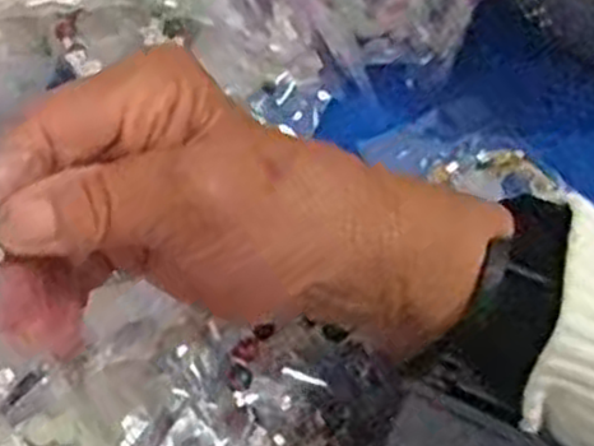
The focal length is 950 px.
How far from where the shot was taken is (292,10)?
1.547 ft

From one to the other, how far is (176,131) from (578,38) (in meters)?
0.24

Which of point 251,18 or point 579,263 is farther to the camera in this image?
point 251,18

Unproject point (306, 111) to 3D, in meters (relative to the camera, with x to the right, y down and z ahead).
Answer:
(0.004, -0.053, 0.450)

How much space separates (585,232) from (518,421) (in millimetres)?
64

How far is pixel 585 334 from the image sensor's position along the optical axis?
0.30 metres

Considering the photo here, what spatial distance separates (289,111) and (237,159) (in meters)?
0.19

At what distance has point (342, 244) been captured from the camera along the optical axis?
0.934 feet

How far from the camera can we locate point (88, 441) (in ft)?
1.03

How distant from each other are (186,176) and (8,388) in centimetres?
13.4

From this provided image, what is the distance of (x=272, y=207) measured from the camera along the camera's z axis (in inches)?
10.66

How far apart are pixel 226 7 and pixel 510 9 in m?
0.13

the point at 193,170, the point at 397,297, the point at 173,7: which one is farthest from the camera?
the point at 173,7

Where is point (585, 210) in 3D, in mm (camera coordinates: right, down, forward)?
(90, -4, 309)

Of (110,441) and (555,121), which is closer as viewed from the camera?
(110,441)

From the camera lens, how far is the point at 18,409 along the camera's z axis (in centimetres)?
33.1

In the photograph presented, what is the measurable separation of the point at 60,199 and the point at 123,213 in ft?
0.06

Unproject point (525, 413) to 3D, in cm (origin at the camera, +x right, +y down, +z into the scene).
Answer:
(7.1, 6.0, 30.9)

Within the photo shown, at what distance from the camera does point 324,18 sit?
0.46 metres

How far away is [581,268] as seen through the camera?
0.30m

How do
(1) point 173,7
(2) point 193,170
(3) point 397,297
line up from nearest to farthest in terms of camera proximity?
(2) point 193,170 → (3) point 397,297 → (1) point 173,7

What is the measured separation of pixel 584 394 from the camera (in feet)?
1.00

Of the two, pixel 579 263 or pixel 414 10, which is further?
pixel 414 10
